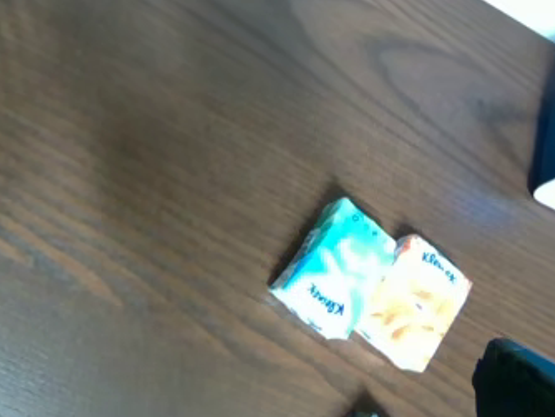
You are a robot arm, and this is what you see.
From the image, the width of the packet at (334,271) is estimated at 5.0cm.
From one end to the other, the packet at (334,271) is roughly 7.5cm.
